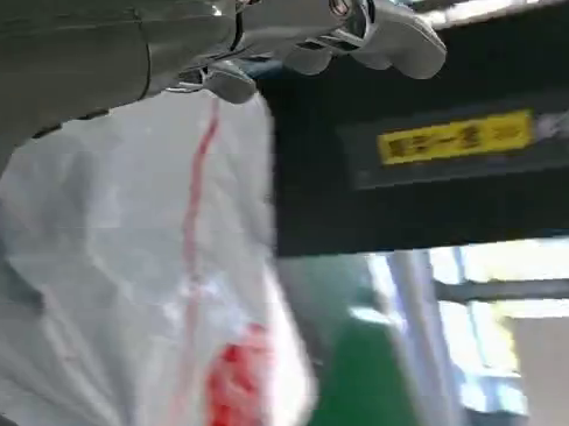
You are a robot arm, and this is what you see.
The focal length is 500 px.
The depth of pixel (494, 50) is 26.5 centimeters.
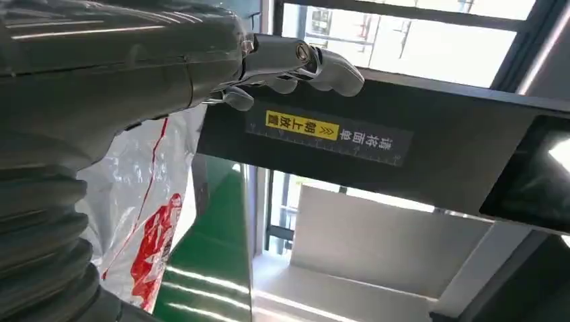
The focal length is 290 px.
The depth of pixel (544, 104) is 26.3 centimeters.
